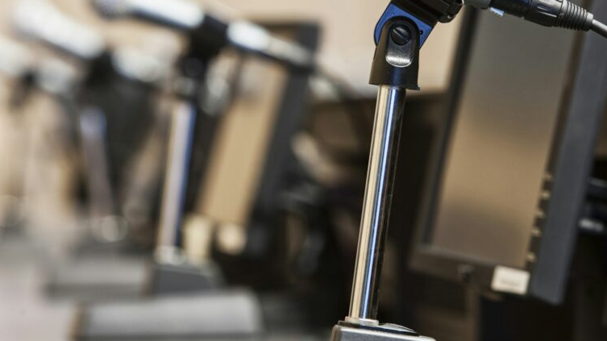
Query: Distance of the silver metal tube @ [376, 202] from the lens? A rough figure will do. Tell me briefly.
Result: The silver metal tube @ [376, 202] sits about 808 mm away.
Query: The silver metal tube @ [376, 202]: how long? A rough figure will do. Tell me briefly.
Result: I make the silver metal tube @ [376, 202] about 134 mm.
Query: How far is the microphone holder @ [392, 76] away from the cable connector @ [539, 6]? A rough figure will do. Tell me briefly.
Result: About 94 mm.
Query: what is distance of the microphone holder @ [392, 76] to the camera
A rough figure will do. Tell me briefly.
Result: 798 mm or so.
